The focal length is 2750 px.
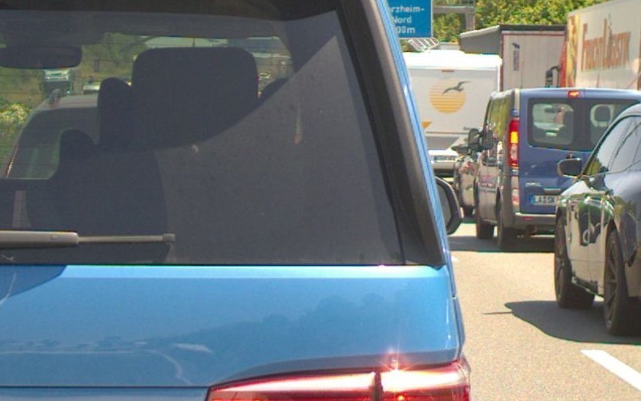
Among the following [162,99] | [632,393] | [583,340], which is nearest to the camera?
[162,99]

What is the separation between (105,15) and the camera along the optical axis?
13.7ft

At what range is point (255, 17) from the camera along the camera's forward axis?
419cm

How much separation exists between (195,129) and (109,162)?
0.14 metres

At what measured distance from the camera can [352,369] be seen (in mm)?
4153

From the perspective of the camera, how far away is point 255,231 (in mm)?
4235

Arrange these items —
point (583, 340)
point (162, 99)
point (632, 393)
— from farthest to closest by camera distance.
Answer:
point (583, 340), point (632, 393), point (162, 99)

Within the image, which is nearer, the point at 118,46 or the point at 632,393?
the point at 118,46

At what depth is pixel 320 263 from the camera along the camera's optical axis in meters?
4.26

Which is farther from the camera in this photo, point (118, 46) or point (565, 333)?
point (565, 333)

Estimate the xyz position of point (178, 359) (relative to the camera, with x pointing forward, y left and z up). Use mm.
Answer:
(4127, 214, -237)

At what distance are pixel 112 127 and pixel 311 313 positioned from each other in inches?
16.5

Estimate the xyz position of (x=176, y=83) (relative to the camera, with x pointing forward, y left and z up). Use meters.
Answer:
(4.18, 0.22, 0.18)

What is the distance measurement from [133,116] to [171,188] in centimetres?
14

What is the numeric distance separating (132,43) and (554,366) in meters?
13.2

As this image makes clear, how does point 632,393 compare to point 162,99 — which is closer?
point 162,99

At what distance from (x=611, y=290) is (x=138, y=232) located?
18.1m

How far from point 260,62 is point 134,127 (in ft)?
0.72

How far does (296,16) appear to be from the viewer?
4.17m

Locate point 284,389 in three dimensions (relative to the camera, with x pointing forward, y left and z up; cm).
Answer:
(412, 5, -28)

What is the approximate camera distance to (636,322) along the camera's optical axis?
1962 cm

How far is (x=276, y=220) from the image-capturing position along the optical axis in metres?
4.22

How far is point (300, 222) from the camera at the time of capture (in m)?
4.23
